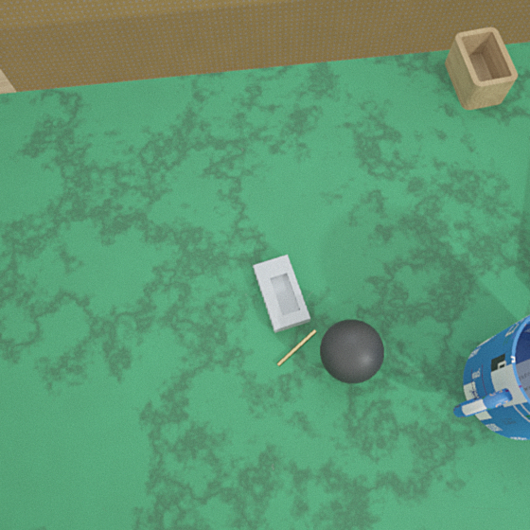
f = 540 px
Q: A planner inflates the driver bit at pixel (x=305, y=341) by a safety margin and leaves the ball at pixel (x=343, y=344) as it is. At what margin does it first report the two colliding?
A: 1.7 centimetres
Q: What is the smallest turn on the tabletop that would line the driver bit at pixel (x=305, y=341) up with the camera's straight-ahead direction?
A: 52 degrees
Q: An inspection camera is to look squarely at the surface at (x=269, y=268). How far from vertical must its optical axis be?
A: 0 degrees
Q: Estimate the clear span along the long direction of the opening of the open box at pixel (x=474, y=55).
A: 6.0 centimetres
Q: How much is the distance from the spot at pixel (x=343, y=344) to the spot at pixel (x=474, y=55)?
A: 38.5 centimetres
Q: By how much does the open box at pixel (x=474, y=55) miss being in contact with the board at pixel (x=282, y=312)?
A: 26.5 centimetres
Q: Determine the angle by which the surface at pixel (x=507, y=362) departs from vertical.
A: 1 degree
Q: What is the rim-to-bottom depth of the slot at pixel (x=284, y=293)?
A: 0.7 centimetres
